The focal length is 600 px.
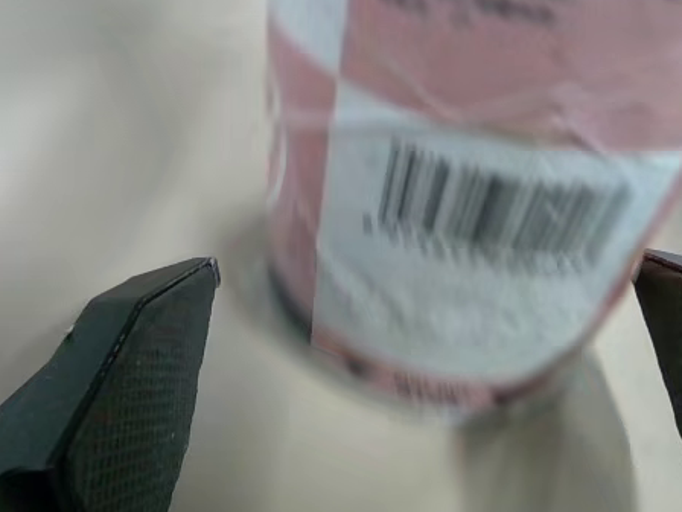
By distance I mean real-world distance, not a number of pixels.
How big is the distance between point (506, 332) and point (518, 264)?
1.9 centimetres

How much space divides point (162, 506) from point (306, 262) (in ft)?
0.116

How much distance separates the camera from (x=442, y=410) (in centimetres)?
9.2

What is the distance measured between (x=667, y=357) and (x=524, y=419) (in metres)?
0.024

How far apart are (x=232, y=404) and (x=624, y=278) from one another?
0.190 feet

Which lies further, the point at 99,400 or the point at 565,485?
the point at 565,485

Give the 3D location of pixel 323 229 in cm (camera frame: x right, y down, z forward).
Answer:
(-0.2, -0.3, 6.6)

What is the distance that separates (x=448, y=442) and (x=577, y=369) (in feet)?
0.088

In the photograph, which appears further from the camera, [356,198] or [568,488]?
[568,488]

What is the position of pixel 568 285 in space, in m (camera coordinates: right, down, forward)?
(0.025, 0.003, 0.064)

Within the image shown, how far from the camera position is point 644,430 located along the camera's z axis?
0.093 metres

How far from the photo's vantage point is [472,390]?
0.290ft

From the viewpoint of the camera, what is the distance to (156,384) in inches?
2.99

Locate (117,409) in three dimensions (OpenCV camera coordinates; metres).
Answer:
(-0.024, 0.016, 0.068)

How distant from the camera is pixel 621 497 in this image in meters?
0.086

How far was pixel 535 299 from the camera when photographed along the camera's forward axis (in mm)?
68

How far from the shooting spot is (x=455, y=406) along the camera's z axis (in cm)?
9.1

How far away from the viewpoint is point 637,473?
8.8 centimetres

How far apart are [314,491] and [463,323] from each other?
31 mm

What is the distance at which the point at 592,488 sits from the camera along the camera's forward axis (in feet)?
0.284
